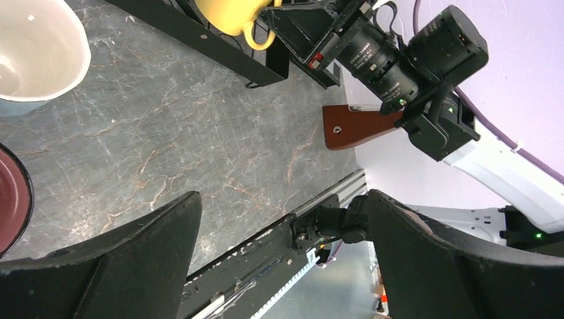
Which side should I shove the light blue cup at (44, 41) from, right or left, so it slides out of the frame across the closer side edge? Right.
If the photo were rotated 180 degrees, which side of the light blue cup at (44, 41) would the mug at (231, 14) be on, right or left? Left.
